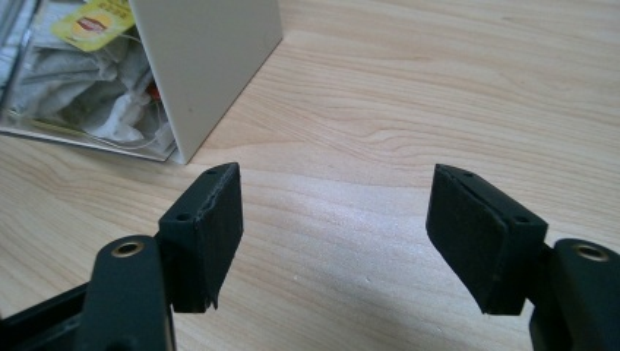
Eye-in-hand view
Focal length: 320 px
In this picture, how far from the camera is the point at (277, 50)?
(A) 442 millimeters (B) 232 millimeters (C) 122 millimeters
Answer: B
Between the point at (370, 307) and the point at (103, 239), which is further from where the shot was taken?
(A) the point at (370, 307) (B) the point at (103, 239)
Answer: B
The point at (87, 196) and the point at (382, 272): which is further from the camera?
(A) the point at (382, 272) (B) the point at (87, 196)
Answer: B
In this image, is the point at (43, 198) over 100 millimeters away from the camera?
(A) Yes (B) No
Answer: A
